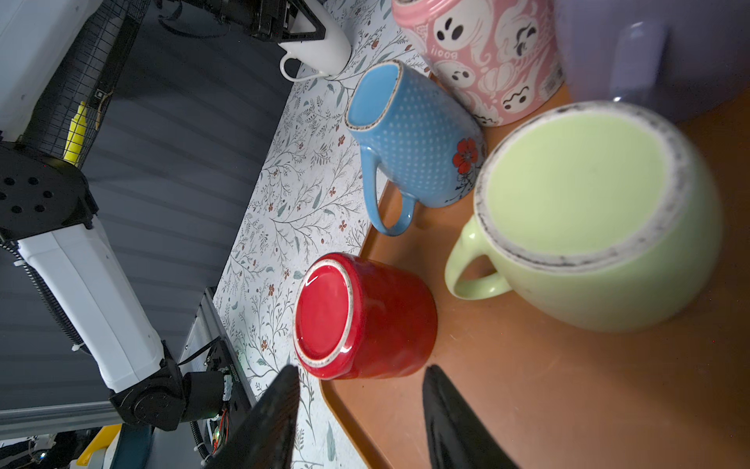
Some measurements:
To slide the orange tray at pixel <579, 398> toward the centre of the photo, which side of it should you push on, right or left? Format: JSON
=> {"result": "right"}
Would pulling the orange tray at pixel <579, 398> to the left bring it closer to the centre of the photo? Format: JSON
=> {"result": "yes"}
